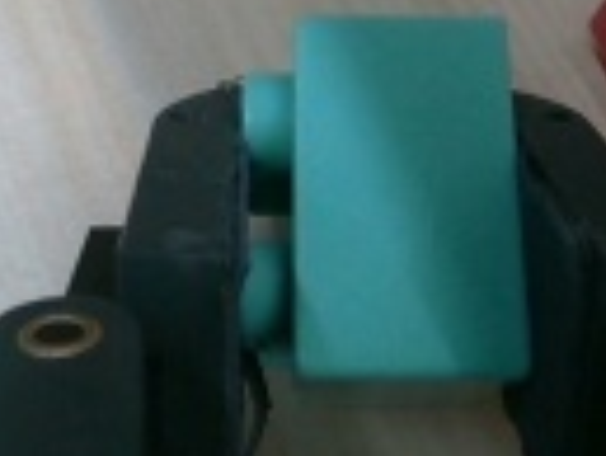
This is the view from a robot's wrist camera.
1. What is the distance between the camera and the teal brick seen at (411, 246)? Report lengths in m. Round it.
0.08
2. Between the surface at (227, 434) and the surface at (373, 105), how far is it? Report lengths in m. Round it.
0.03
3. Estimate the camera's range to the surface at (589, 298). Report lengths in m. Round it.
0.07
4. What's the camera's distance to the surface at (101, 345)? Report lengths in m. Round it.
0.07
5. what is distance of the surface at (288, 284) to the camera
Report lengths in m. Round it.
0.09
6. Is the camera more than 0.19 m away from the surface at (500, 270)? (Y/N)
N
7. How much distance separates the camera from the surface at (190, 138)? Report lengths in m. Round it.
0.09
